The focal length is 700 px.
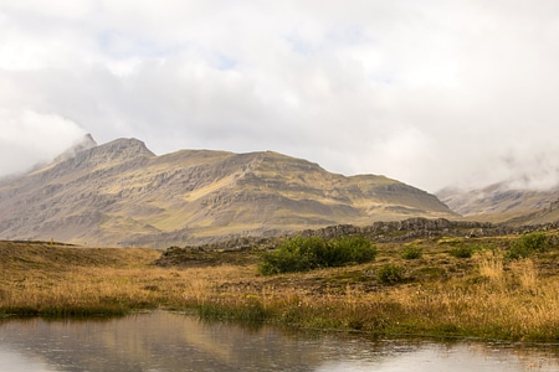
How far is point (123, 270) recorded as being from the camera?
2373 inches

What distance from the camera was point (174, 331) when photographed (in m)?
22.0

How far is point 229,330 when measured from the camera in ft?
73.7

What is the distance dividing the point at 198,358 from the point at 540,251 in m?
35.5

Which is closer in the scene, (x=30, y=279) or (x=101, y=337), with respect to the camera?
(x=101, y=337)

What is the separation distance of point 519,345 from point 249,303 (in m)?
12.4

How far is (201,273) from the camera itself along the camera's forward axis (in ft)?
185

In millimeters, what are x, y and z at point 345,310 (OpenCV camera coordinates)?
(2317, 4301, 23718)

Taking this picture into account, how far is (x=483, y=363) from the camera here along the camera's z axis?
583 inches

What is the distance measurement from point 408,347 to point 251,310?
9.15 metres

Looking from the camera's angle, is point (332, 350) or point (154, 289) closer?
point (332, 350)

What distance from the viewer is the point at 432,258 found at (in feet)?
156

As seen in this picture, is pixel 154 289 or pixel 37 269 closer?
pixel 154 289

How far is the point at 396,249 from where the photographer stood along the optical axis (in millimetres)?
65456

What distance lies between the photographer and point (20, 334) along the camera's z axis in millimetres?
21091

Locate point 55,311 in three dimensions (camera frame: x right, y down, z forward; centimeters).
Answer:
(-812, 466, 2667)

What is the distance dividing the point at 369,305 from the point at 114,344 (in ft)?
29.6

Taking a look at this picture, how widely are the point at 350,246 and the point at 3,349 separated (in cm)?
3928

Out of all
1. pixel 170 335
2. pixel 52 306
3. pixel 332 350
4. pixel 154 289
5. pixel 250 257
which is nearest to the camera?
pixel 332 350

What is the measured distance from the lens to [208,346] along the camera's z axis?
60.9ft

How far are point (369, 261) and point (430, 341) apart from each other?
35530 mm

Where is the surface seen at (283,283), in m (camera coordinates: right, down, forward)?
(0.33, 5.54, 39.47)

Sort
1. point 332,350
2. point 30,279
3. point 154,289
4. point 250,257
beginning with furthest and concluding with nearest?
point 250,257, point 30,279, point 154,289, point 332,350
